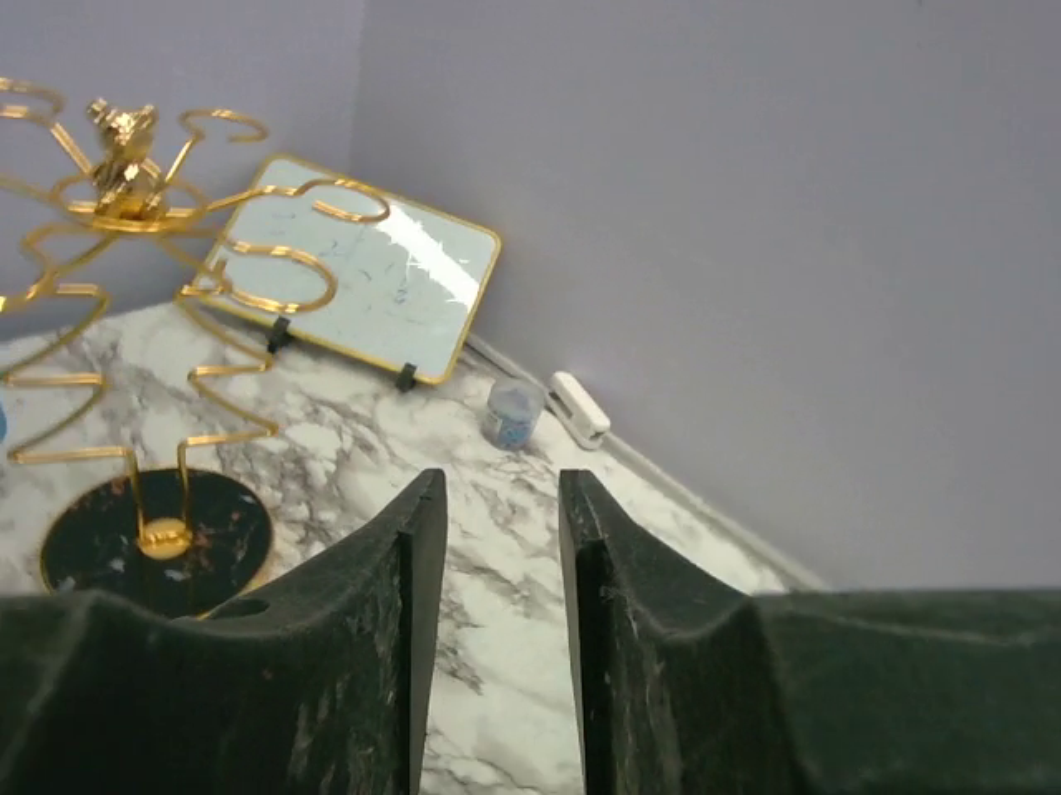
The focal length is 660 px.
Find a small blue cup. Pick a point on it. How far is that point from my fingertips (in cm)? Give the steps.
Where the fingertips would meet: pixel (503, 480), depth ≈ 14.9 cm
Small blue cup: pixel (513, 413), depth ≈ 68.4 cm
Forward = object depth - fingertip depth = 68.4 - 14.9 = 53.5 cm
Right of the fingertips ≈ -1.5 cm
Down from the fingertips ≈ -0.5 cm
Distance = sqrt(forward^2 + right^2 + down^2) = sqrt(53.5^2 + (-1.5)^2 + (-0.5)^2) = 53.5 cm
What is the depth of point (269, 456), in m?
0.598
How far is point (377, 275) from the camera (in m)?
0.745
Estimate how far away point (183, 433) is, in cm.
58.7
